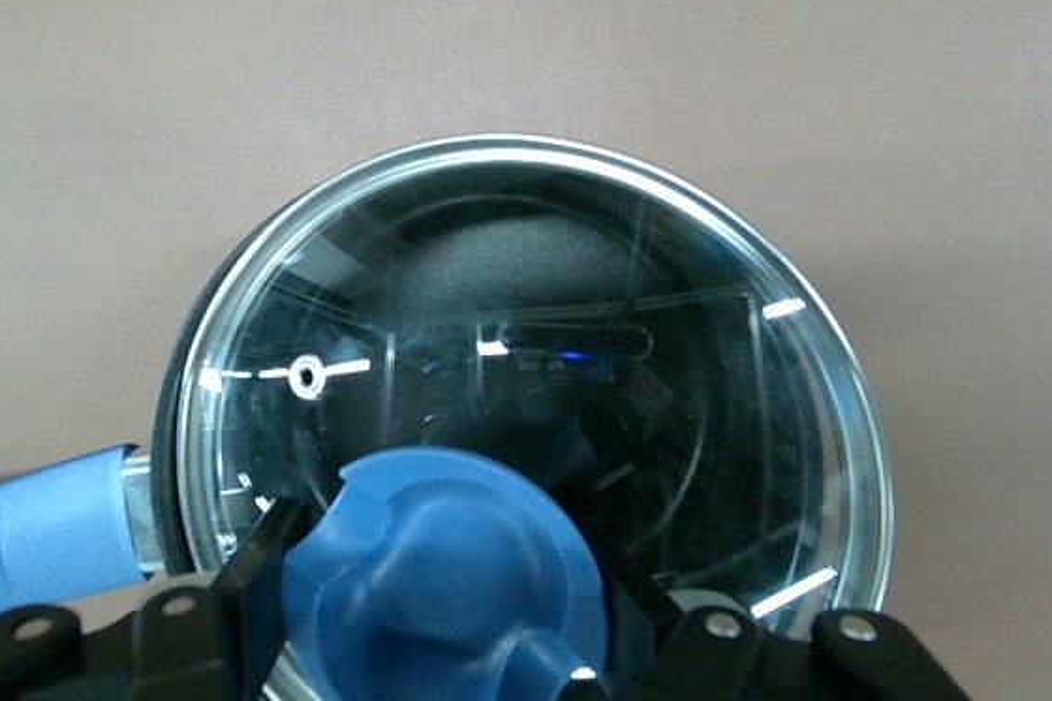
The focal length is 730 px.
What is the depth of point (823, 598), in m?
0.169
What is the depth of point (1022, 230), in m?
0.250
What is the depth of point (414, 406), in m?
0.185
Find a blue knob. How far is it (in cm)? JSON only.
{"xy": [442, 570], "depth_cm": 12.8}
